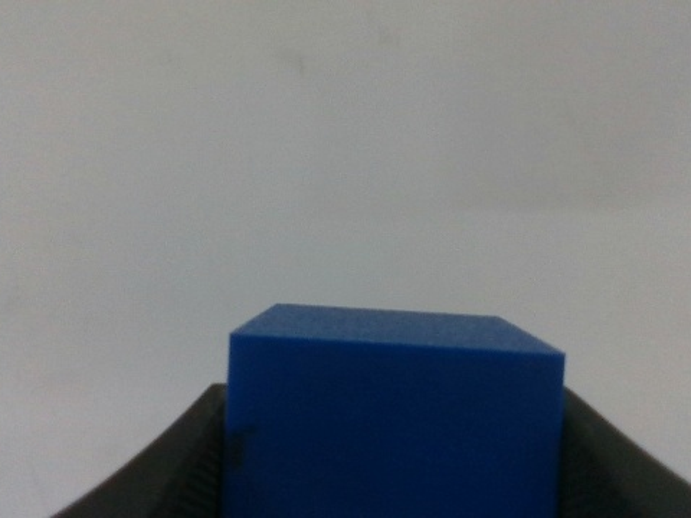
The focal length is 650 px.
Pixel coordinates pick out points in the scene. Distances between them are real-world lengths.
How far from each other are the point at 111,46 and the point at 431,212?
126mm

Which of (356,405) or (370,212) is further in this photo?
(370,212)

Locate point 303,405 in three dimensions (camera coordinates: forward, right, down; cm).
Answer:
(9.9, -0.6, 2.2)

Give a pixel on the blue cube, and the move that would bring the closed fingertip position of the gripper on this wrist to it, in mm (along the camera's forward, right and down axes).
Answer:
(393, 417), offset (-20, 1, -9)

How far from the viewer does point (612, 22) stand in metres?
0.22

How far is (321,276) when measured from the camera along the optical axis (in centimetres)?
22.3

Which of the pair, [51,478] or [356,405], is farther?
[51,478]

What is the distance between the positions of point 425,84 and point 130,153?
0.345ft

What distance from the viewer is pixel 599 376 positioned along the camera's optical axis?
0.22 metres

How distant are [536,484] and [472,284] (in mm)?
126

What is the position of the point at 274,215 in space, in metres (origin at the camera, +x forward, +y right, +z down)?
(0.224, -0.025, -0.015)

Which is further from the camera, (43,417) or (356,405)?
(43,417)

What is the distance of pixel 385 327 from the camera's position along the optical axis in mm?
126

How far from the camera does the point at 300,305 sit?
19.3 cm

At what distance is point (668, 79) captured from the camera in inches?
8.76

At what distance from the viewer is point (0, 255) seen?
22.8 centimetres

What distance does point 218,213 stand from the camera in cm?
22.5

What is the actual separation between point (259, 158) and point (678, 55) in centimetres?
14.6
